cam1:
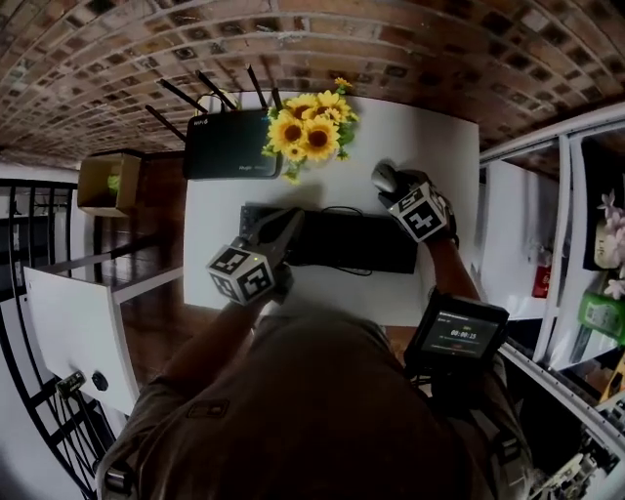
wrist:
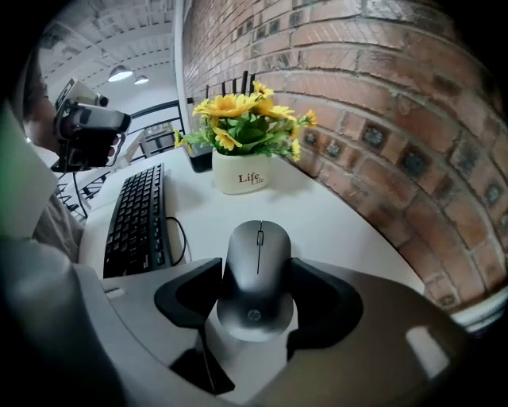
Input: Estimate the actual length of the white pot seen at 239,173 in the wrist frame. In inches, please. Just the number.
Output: 4.3
